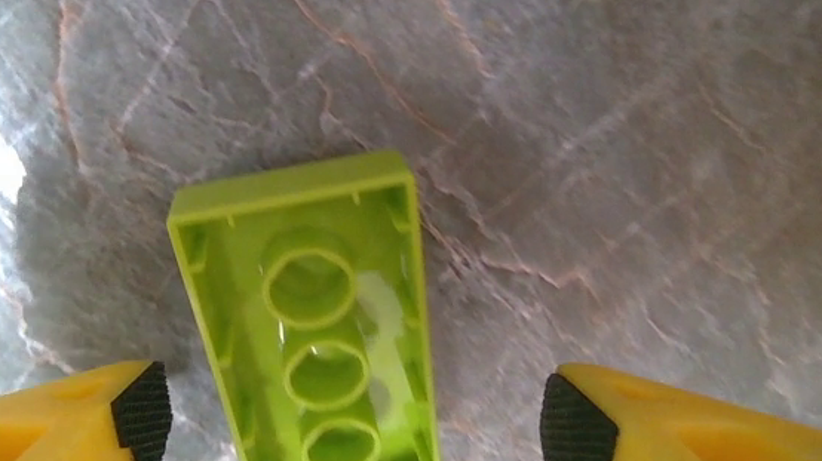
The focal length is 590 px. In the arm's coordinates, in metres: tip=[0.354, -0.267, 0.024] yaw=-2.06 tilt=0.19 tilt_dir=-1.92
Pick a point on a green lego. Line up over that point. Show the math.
Green lego: pixel (310, 338)
Going straight down, the gripper lands at: (354, 392)
Offset right in the picture: about -0.007 m
Offset up in the picture: about 0.012 m
Picture right, in the arm's axes = (cos(yaw), sin(yaw)) = (cos(-2.06), sin(-2.06)) = (-0.470, -0.883)
Picture up, in the arm's axes = (-sin(yaw), cos(yaw)) = (0.883, -0.470)
Move = offset right * picture right + offset up * picture up = -0.007 * (-0.470, -0.883) + 0.012 * (0.883, -0.470) = (0.014, 0.001) m
New position = tip + move = (0.354, -0.267) + (0.014, 0.001) = (0.368, -0.266) m
Distance to move = sqrt(0.014^2 + 0.001^2) = 0.014 m
Lined up already (within 0.02 m)? 0.014 < 0.02, so yes
